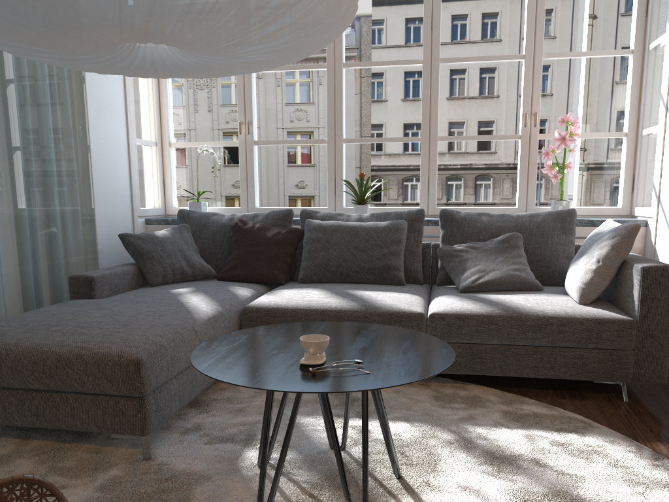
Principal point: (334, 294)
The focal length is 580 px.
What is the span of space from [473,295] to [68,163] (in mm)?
2468

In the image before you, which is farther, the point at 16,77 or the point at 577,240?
the point at 577,240

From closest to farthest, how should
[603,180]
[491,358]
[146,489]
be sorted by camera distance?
[146,489] < [491,358] < [603,180]

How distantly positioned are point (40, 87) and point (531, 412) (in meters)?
3.05

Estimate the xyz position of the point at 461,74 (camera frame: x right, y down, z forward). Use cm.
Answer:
(1205, -2082, 5480)

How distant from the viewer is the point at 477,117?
5486 centimetres

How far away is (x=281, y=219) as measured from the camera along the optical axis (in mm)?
3817

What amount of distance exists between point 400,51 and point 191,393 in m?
59.6

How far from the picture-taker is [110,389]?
6.82 ft

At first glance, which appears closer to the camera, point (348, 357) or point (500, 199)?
point (348, 357)

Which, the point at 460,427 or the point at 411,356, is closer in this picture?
the point at 411,356

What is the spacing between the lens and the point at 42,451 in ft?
7.26

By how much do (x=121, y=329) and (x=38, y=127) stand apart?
5.01 feet

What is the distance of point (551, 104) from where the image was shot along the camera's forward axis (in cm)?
5192

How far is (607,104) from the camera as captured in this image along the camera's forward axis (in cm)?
4781

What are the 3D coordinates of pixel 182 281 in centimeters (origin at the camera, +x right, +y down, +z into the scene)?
(-95, -8, 360)

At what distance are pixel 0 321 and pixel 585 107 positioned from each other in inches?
2116

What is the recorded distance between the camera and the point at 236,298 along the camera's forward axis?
3.13m

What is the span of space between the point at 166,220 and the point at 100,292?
1255mm

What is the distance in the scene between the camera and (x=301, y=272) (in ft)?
11.7

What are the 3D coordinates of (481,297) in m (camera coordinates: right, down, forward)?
(0.77, 0.02, 3.03)

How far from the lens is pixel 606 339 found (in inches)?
105

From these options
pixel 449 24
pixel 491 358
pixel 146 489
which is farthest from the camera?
pixel 449 24
